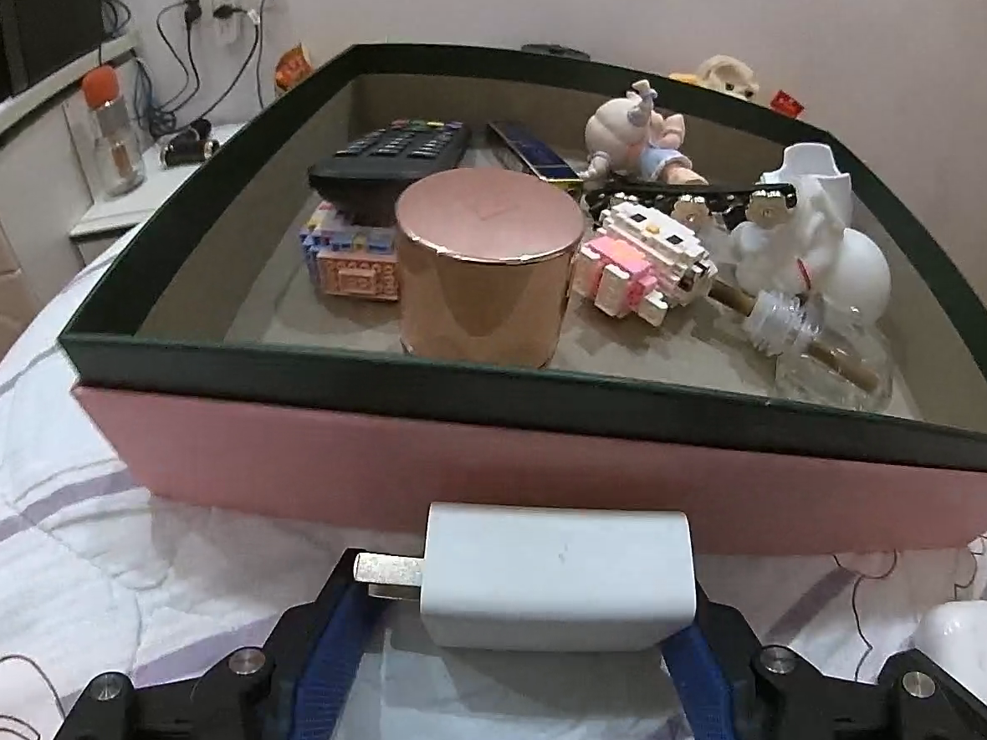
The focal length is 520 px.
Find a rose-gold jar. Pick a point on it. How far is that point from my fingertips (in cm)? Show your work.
Where the fingertips would meet: pixel (506, 560), depth ≈ 13.1 cm
Rose-gold jar: pixel (484, 243), depth ≈ 10.8 cm
Forward = object depth - fingertip depth = 10.8 - 13.1 = -2.3 cm
Right of the fingertips ≈ -0.5 cm
Down from the fingertips ≈ -7.4 cm
Total distance = √(forward² + right² + down²) = √((-2.3)² + (-0.5)² + (-7.4)²) = 7.8 cm
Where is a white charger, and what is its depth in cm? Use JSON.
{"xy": [503, 575], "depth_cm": 8.6}
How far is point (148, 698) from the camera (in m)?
0.063
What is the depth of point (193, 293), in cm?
12.5
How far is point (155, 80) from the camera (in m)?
0.742
